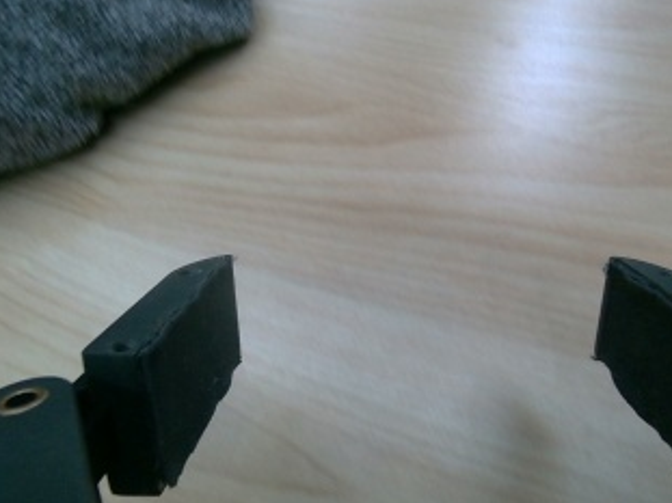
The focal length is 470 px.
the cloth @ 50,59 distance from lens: 6.3 inches.
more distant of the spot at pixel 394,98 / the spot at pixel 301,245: The spot at pixel 394,98.
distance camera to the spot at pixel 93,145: 7.3 inches.
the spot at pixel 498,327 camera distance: 5.2 inches.
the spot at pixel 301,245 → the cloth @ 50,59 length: 3.9 inches.
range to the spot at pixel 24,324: 5.7 inches.
